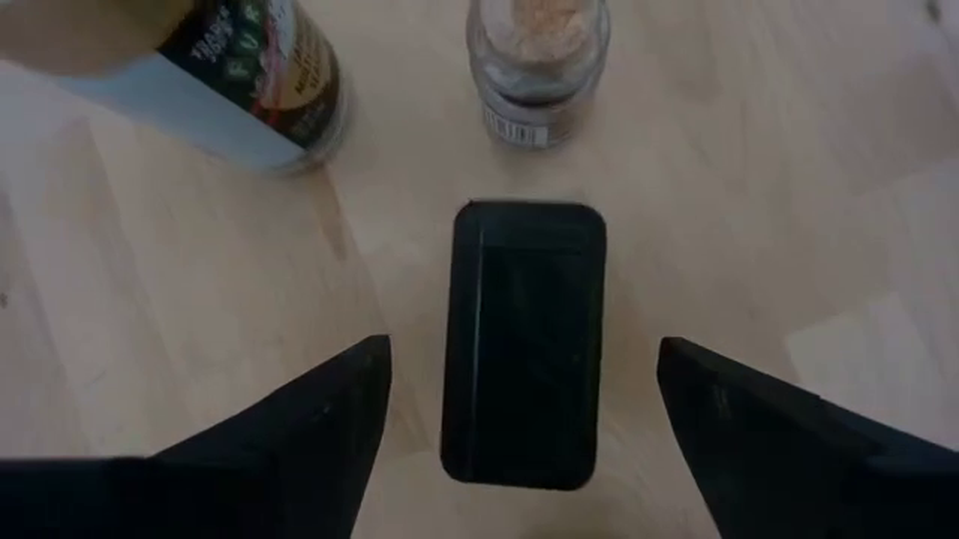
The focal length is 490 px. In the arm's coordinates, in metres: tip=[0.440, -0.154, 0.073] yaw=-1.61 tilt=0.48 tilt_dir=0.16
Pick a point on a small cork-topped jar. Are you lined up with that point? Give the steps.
Small cork-topped jar: at (537, 39)
Where the gripper would land: (530, 350)
Error right in the picture ≈ 0.004 m
Error up in the picture ≈ 0.081 m
Picture right, in the arm's axes = (cos(yaw), sin(yaw)) = (cos(-1.61), sin(-1.61)) = (-0.039, -0.999)
Picture up, in the arm's axes = (-sin(yaw), cos(yaw)) = (0.999, -0.039)
Move = error right × picture right + error up × picture up = 0.004 × (-0.039, -0.999) + 0.081 × (0.999, -0.039) = (0.081, -0.007) m
Target = tip + move = (0.440, -0.154) + (0.081, -0.007) = (0.521, -0.161) m
Length of the move = √(0.081² + (-0.007)²) = 0.081 m
Lined up (within 0.02 m)? 0.081 ≥ 0.02, so no
